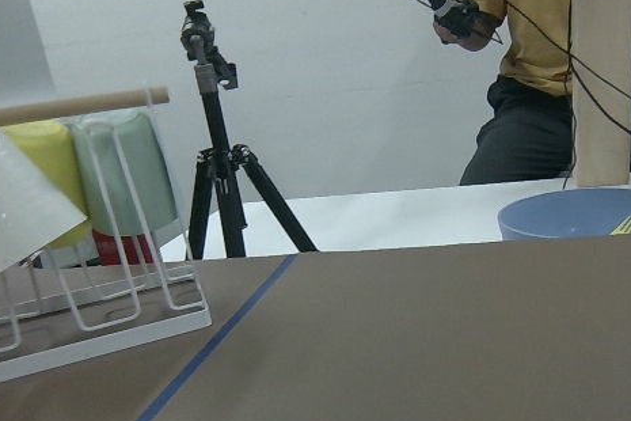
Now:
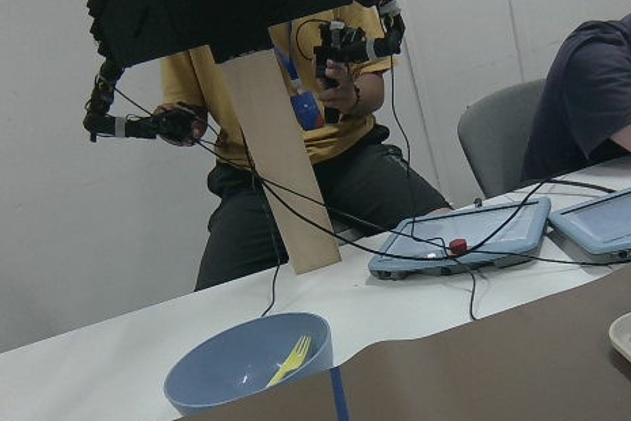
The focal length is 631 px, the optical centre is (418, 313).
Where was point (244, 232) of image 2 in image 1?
[520, 143]
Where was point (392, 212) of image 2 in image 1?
out of view
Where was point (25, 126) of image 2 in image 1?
[313, 23]
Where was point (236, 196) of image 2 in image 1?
[516, 109]
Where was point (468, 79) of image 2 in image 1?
out of view
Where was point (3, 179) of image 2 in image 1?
[281, 69]
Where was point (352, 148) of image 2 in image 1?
out of view
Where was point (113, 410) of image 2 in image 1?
hidden
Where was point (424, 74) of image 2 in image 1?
out of view
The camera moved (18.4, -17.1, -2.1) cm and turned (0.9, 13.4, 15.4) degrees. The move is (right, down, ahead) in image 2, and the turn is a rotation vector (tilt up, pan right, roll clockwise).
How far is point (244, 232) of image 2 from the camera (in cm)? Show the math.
Match in image 1: (520, 143)
Lens distortion: small
With the camera's turn undone = (520, 143) rotated by (-0.9, -13.4, -15.4) degrees = (326, 153)
Parallax in x = 326 − 244 = 82 px
Pixels from centre = 326 − 418 = -92 px
Depth = (focal length × move right − pixels from centre × move ahead) ÷ parallax = (631 × 18.4 − (-92) × (-2.1)) ÷ 82 = (11610.4 − 193.2) ÷ 82 = 11417.2 ÷ 82 = 139.2 cm
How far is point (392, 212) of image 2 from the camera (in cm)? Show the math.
Match in image 1: out of view, so can't triangulate
Depth ≈ 141.4 cm
